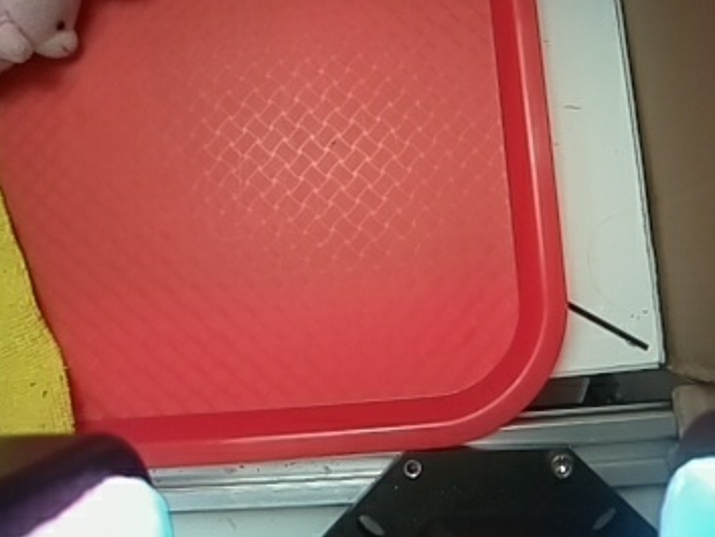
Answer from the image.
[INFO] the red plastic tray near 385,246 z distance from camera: 293 millimeters
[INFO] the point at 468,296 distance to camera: 289 millimeters
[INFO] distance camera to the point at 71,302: 304 millimeters
